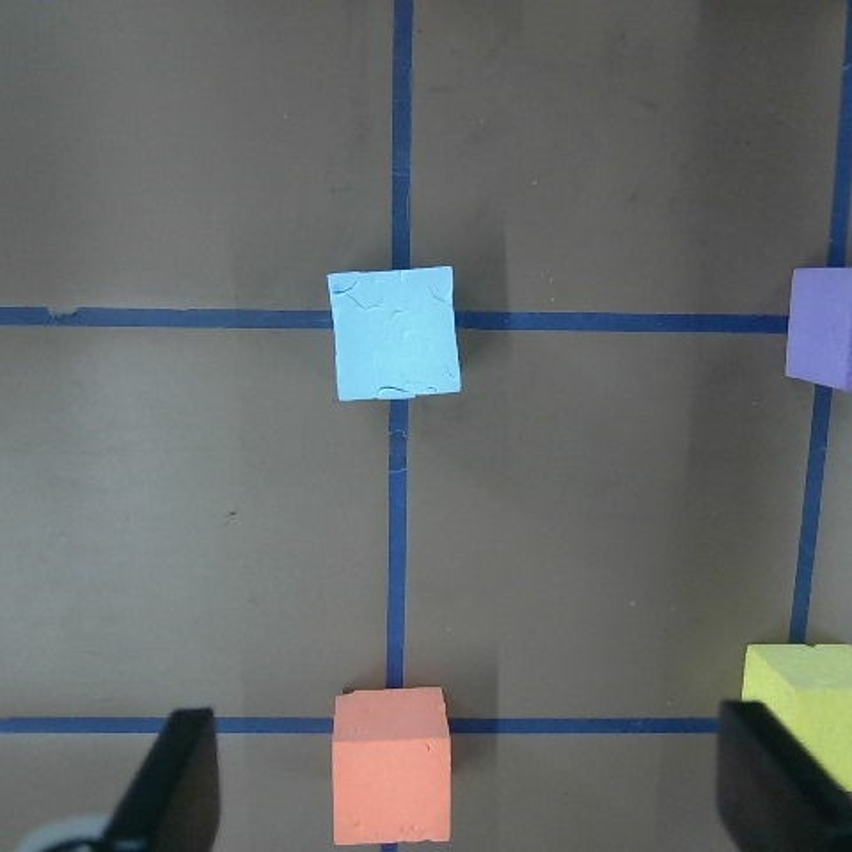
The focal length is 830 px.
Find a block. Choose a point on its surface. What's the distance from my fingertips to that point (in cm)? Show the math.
Where the fingertips would meet: at (461, 723), depth ≈ 16.0 cm
Block: at (391, 762), depth ≈ 42.3 cm
Ahead = object depth − fingertip depth = 42.3 − 16.0 = 26.3 cm
Right of the fingertips ≈ -1.7 cm
Down from the fingertips ≈ 11.5 cm
Straight-line distance = √(ahead² + right² + down²) = √(26.3² + (-1.7)² + 11.5²) = 28.8 cm
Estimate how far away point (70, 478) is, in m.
0.46
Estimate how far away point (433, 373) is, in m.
0.39
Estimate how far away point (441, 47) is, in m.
0.42
